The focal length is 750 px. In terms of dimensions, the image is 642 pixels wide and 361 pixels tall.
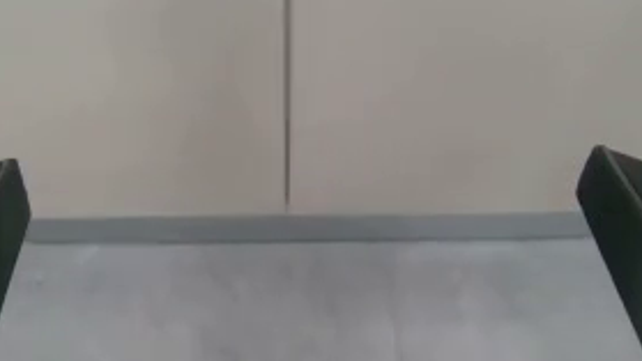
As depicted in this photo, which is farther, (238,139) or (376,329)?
(376,329)

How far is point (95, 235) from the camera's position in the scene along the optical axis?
0.85 meters

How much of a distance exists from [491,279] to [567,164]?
0.17 meters

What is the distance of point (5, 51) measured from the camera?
602mm

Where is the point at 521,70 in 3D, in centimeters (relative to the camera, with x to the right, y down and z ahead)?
(17.1, -9.5, 67.4)

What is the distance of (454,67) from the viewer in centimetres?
66.5

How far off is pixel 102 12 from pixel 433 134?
0.32m

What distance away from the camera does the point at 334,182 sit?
75.7cm

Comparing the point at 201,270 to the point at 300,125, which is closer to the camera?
the point at 300,125

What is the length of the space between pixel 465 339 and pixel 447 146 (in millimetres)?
218

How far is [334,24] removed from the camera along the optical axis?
0.62 meters

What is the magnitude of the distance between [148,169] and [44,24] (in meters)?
0.18

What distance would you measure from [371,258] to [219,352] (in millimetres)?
210

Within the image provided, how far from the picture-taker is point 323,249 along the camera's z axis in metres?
0.87

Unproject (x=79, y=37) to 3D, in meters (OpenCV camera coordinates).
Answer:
(-0.196, -0.116, 0.602)

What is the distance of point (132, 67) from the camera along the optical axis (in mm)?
628

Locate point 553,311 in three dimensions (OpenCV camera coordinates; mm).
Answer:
(252, 144, 847)

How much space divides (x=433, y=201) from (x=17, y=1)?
0.44 metres

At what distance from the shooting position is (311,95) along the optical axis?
2.204 feet

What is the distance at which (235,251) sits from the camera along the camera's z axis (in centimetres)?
86.1
